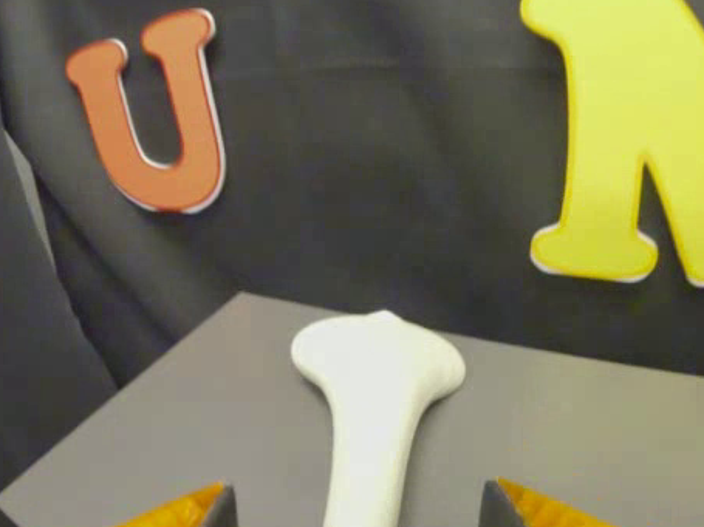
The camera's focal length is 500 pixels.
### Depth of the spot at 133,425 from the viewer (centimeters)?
The camera is 27.8 centimetres from the spot at 133,425.

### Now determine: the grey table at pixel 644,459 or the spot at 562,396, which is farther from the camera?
The spot at 562,396 is the farther one.

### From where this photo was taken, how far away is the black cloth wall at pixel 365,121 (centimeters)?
Looks like 44.7 centimetres.

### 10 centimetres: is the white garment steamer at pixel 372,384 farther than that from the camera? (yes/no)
yes

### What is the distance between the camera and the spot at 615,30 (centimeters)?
It's 30.0 centimetres away.

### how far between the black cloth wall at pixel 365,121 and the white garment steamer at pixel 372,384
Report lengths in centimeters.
approx 29.5 centimetres

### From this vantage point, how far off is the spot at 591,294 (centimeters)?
Close to 43.7 centimetres.

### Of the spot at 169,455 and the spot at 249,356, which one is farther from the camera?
That would be the spot at 249,356.

